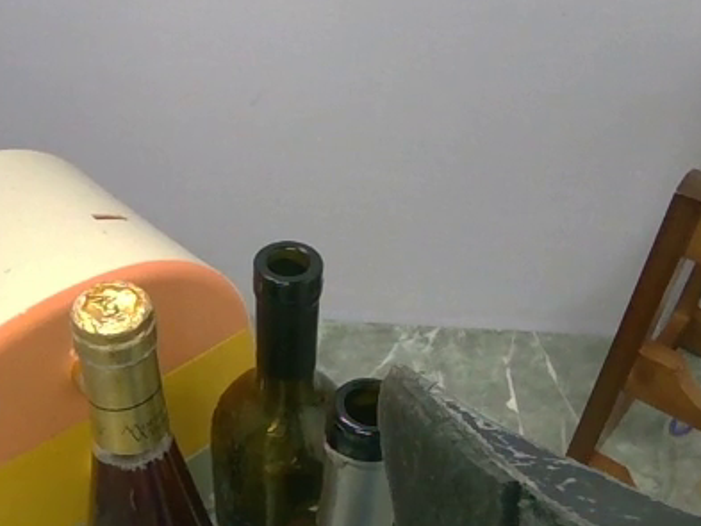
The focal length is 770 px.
Tell me which of the surface at (257, 86) and the surface at (296, 464) is more distant from the lens.

the surface at (257, 86)

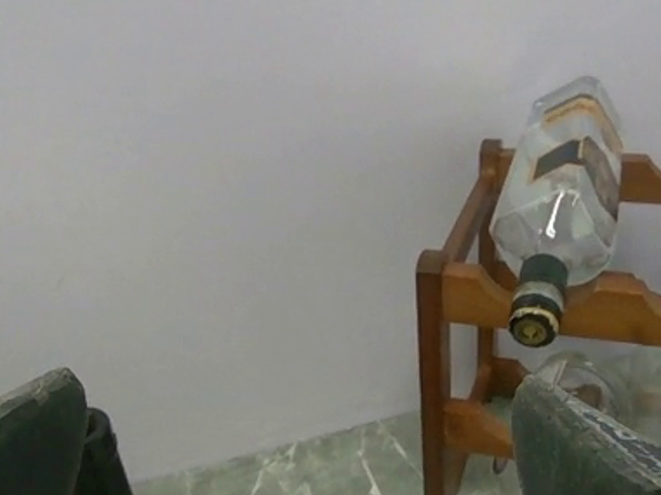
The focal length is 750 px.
Tell me which of the surface at (308, 158) and the surface at (585, 466) is more distant from the lens.

the surface at (308, 158)

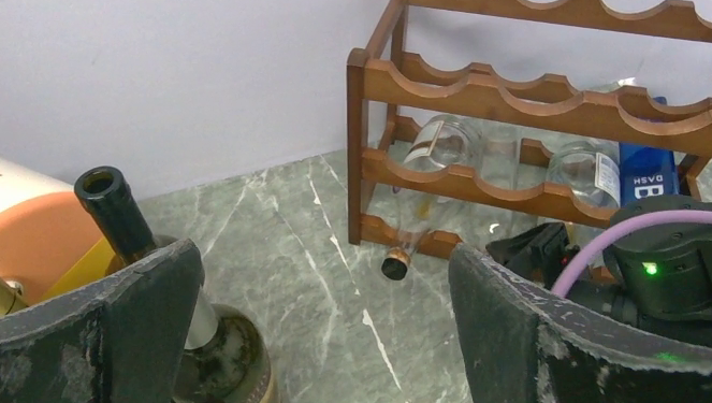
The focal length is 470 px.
Tell me which of the surface at (74, 211) and the surface at (115, 108) is more distant from the lens.

the surface at (115, 108)

